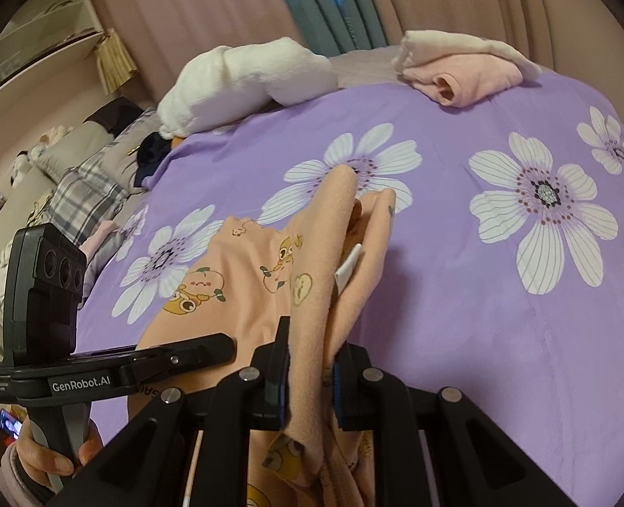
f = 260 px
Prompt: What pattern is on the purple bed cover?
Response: Large white flowers

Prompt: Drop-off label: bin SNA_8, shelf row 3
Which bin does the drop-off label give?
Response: SNA_8

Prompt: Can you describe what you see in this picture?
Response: My black gripper is holding a peach garment with cartoon prints over a bed with a purple floral cover, with a second black gripper on the left and folded fabric, pillows and a white fluffy item in the background.

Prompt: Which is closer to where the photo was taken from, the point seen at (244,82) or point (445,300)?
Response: point (445,300)

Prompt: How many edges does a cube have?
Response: 12 edges

